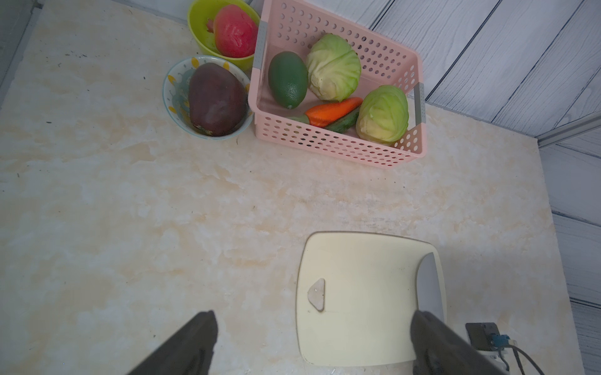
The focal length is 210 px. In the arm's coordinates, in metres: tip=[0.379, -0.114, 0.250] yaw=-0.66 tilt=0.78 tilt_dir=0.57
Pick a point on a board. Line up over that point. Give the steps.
Board: pixel (357, 285)
Spot straight below the gripper: (253, 270)
Error right in the image: about 0.172 m
Error up in the image: about -0.026 m
Image right, in the arm's axes = (cos(yaw), sin(yaw)) = (cos(-0.66), sin(-0.66)) = (0.790, -0.613)
Image up, in the arm's axes = (-sin(yaw), cos(yaw)) = (0.613, 0.790)
Move = error right * image right + error up * image up = 0.172 * (0.790, -0.613) + (-0.026) * (0.613, 0.790) = (0.120, -0.126) m
New position = tip + move = (0.379, -0.114) + (0.120, -0.126) = (0.499, -0.240) m
Length of the move = sqrt(0.120^2 + (-0.126)^2) = 0.174 m
Already lined up (within 0.02 m)? 0.174 >= 0.02, so no
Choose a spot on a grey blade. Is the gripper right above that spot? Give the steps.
Grey blade: pixel (428, 285)
Spot straight below the gripper: (253, 270)
Error right in the image: about 0.325 m
Error up in the image: about -0.032 m
Image right, in the arm's axes = (cos(yaw), sin(yaw)) = (cos(-0.66), sin(-0.66)) = (0.790, -0.613)
Image up, in the arm's axes = (-sin(yaw), cos(yaw)) = (0.613, 0.790)
Move = error right * image right + error up * image up = 0.325 * (0.790, -0.613) + (-0.032) * (0.613, 0.790) = (0.237, -0.225) m
New position = tip + move = (0.379, -0.114) + (0.237, -0.225) = (0.616, -0.339) m
Length of the move = sqrt(0.237^2 + (-0.225)^2) = 0.327 m
Lined up (within 0.02 m)? 0.327 >= 0.02, so no
